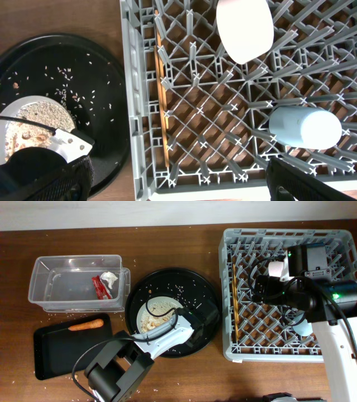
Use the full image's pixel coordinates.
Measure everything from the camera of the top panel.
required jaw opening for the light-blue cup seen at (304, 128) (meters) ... 0.062
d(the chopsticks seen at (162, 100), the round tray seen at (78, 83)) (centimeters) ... 19.2
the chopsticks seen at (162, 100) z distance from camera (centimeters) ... 36.6
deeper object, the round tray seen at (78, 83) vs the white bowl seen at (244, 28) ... round tray
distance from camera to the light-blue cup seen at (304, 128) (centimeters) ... 26.1
